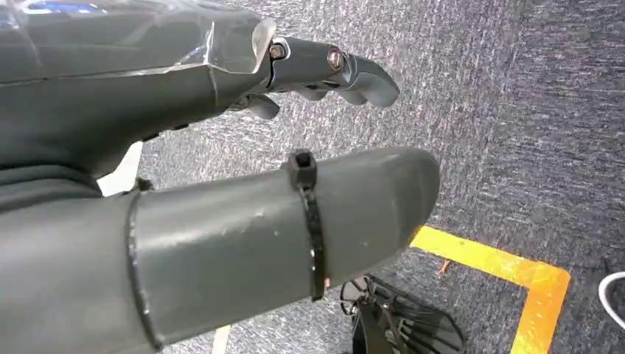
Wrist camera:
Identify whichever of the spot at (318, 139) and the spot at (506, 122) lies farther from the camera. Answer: The spot at (318, 139) is farther.
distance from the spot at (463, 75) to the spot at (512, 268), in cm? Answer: It's about 35.5 cm.
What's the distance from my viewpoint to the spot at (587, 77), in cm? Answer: It's 49.0 cm away.
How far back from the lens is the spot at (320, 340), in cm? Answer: About 73.8 cm from the camera.
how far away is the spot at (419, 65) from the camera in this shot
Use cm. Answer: 63.2 cm, roughly.
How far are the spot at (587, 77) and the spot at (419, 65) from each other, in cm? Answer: I get 27.0 cm.
